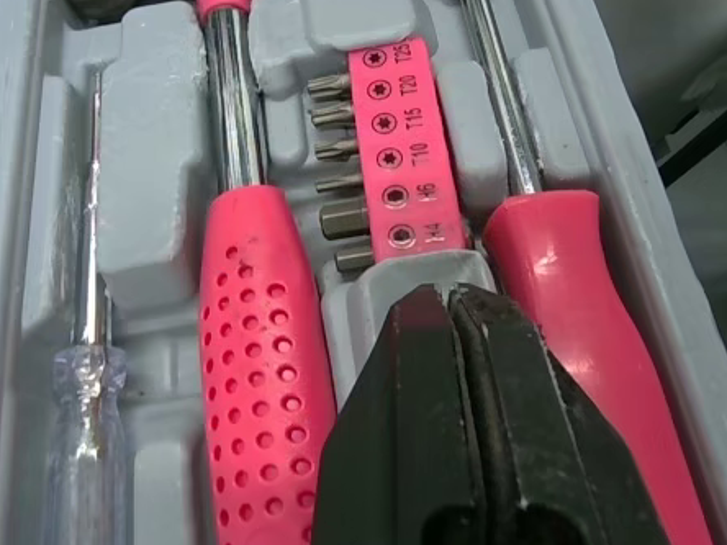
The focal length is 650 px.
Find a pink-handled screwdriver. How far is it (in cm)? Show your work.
Location: (544, 233)
Edge pixels: (499, 277), (600, 243)
Apparent size = √((600 - 499)² + (277 - 243)²) = 107 px
Physical size ≈ 1.8 cm
Distance from the camera = focal length × physical size / apparent size = 650 × 1.8 / 107 = 10.9 cm
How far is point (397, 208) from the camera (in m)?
0.112
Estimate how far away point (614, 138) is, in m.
0.115
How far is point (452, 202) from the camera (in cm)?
11.3
